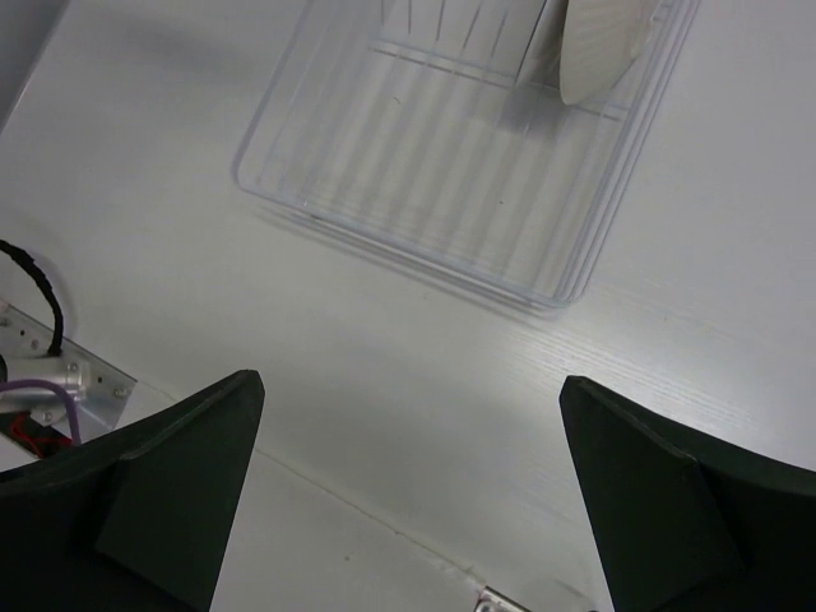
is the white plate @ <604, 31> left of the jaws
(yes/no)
No
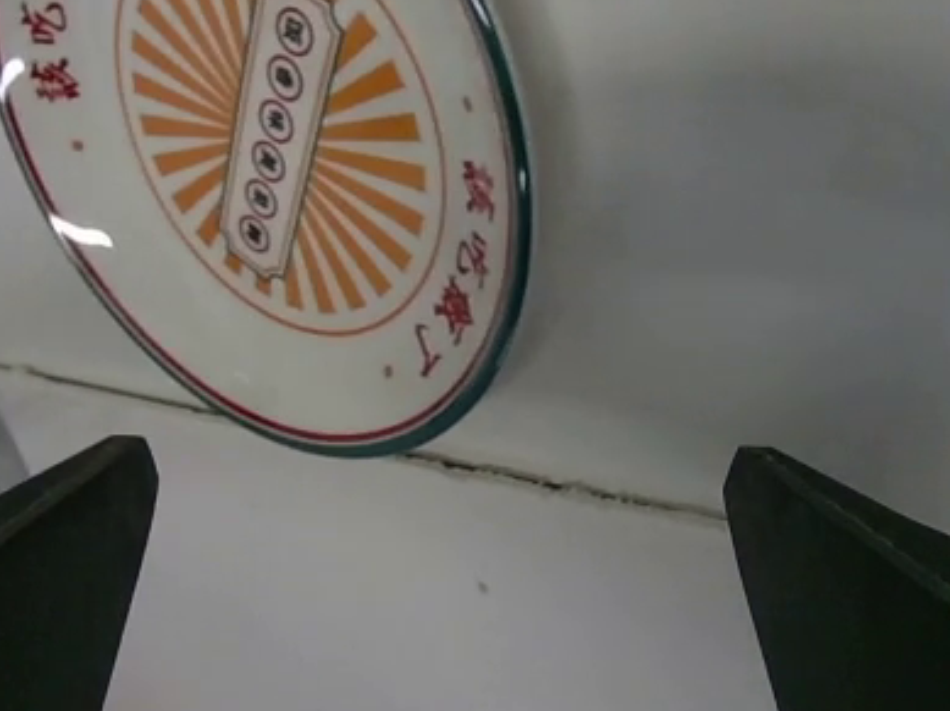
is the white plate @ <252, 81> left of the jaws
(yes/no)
Yes
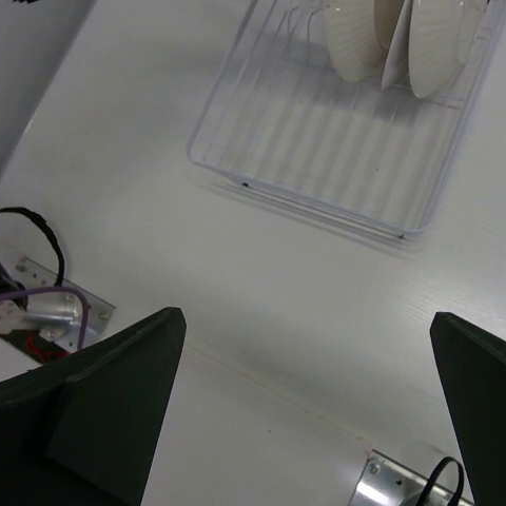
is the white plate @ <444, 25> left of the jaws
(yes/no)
No
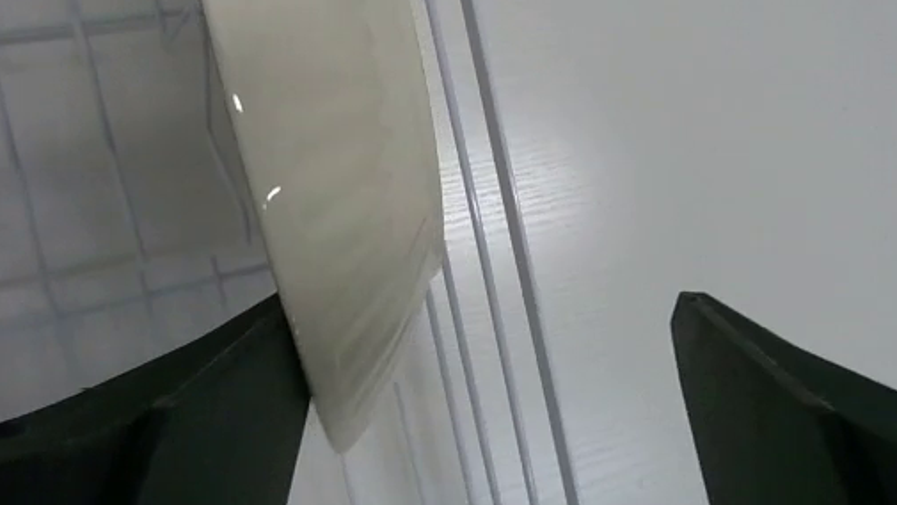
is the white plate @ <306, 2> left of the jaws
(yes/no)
Yes
